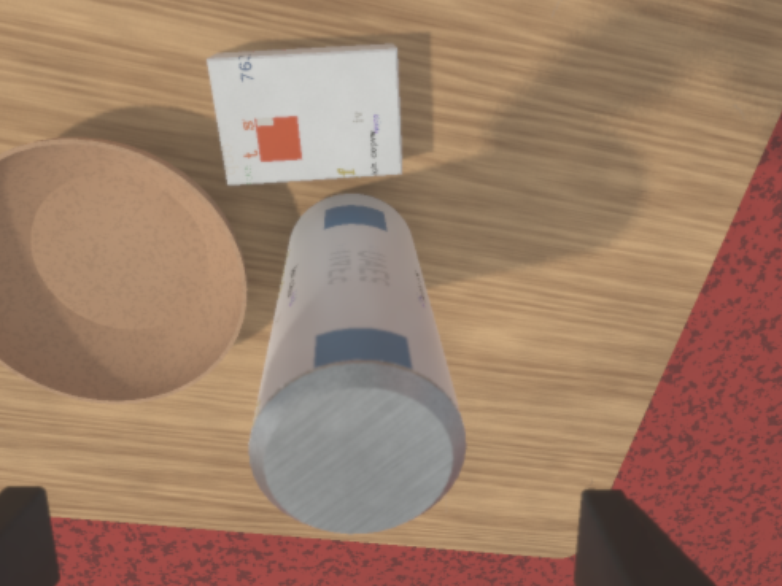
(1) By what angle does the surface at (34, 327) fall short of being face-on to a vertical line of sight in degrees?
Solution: 49°.
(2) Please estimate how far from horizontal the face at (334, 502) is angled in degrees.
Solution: 0°.
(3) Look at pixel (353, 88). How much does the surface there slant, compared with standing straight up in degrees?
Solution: 90°.
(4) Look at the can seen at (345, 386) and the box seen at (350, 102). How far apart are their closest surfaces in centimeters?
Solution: 1.1 centimetres.
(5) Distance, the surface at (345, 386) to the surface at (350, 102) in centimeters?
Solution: 12.1 centimetres.
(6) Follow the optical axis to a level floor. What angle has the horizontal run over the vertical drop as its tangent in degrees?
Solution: 27°.
